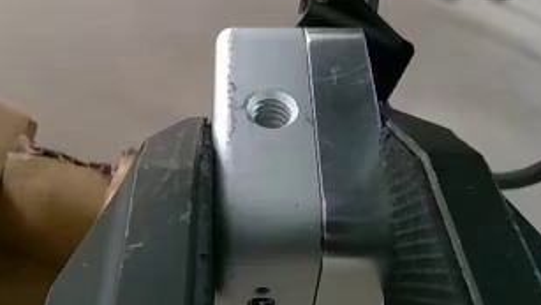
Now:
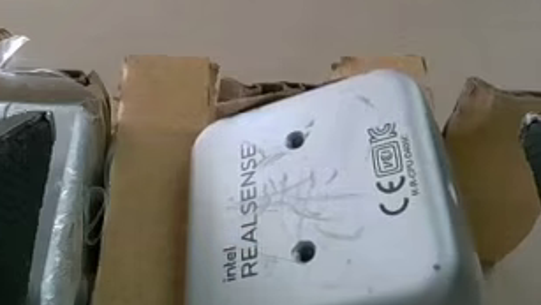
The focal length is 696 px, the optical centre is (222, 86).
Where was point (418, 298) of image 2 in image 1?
out of view
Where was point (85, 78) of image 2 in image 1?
out of view
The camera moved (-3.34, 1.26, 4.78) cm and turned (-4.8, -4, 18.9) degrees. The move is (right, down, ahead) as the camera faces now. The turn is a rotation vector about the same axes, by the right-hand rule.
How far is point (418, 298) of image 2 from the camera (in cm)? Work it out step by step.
Same point in image 1: out of view, so can't triangulate
Depth by eye ≈ 8.8 cm
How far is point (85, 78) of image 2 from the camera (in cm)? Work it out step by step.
Same point in image 1: out of view, so can't triangulate
Depth by eye ≈ 12.3 cm
